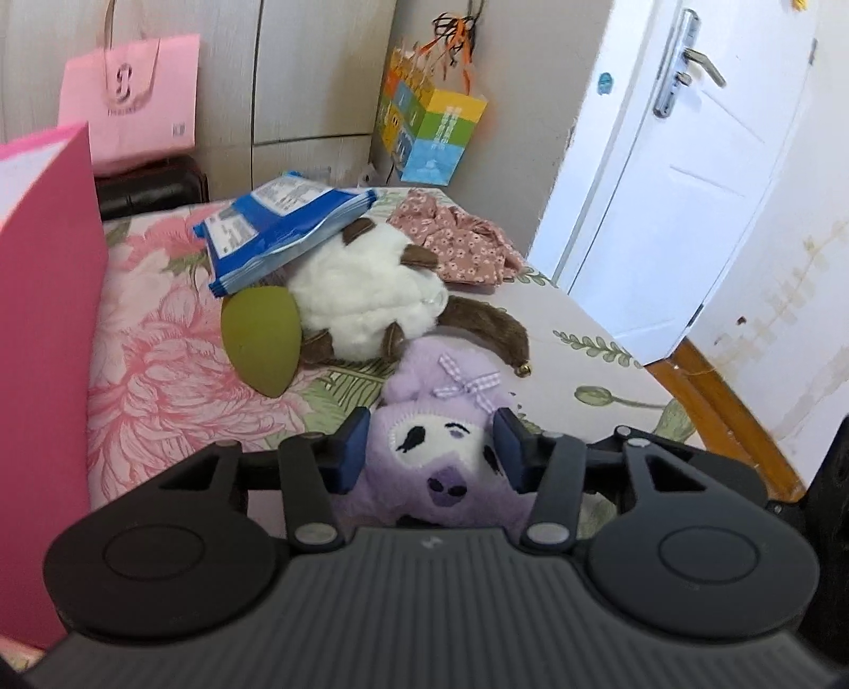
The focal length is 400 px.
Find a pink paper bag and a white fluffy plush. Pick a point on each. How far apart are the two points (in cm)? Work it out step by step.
Pink paper bag: at (133, 94), depth ≈ 50.7 cm
White fluffy plush: at (352, 290), depth ≈ 17.9 cm
Difference in the image plane ≈ 70.3 cm
Depth difference = 50.7 - 17.9 = 32.8 cm
Distance = √(difference in the image plane² + depth difference²) = √(70.3² + 32.8²) = 77.6 cm
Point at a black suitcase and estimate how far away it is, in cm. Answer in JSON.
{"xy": [175, 183], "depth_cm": 62.8}
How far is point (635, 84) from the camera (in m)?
0.473
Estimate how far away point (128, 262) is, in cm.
23.5
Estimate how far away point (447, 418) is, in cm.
14.9
